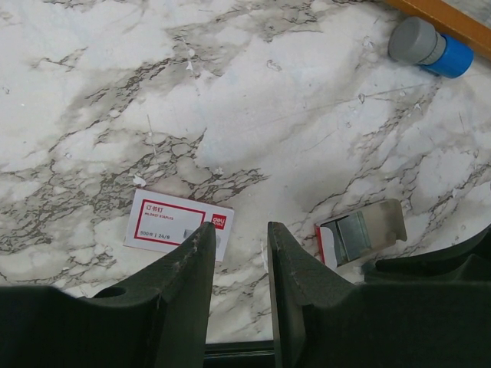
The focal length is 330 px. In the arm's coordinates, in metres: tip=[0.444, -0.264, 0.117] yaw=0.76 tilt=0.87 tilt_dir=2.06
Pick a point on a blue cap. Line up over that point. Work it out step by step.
Blue cap: pixel (453, 63)
Spot straight below the gripper: (210, 209)
Gap right in the picture ≈ 0.196 m
Gap up in the picture ≈ 0.113 m
Picture right, in the arm's axes = (cos(yaw), sin(yaw)) = (cos(0.76), sin(0.76)) = (0.725, 0.689)
Picture up, in the arm's axes = (-sin(yaw), cos(yaw)) = (-0.689, 0.725)
Move = gap right · picture right + gap up · picture up = 0.196 · (0.725, 0.689) + 0.113 · (-0.689, 0.725) = (0.064, 0.217) m
Goal = tip + move = (0.444, -0.264) + (0.064, 0.217) = (0.508, -0.047) m
Length of the move = √(0.064² + 0.217²) = 0.226 m
Already lined up (within 0.02 m)? 0.226 ≥ 0.02, so no
